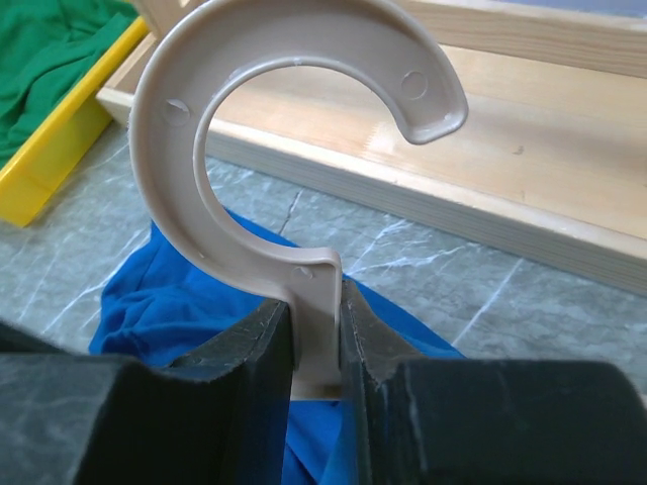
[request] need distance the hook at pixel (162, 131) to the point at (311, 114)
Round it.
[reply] 36 cm
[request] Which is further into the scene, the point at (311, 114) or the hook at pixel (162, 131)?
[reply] the point at (311, 114)
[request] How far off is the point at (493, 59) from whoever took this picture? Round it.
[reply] 42 cm
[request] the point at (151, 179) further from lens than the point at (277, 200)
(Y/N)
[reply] N
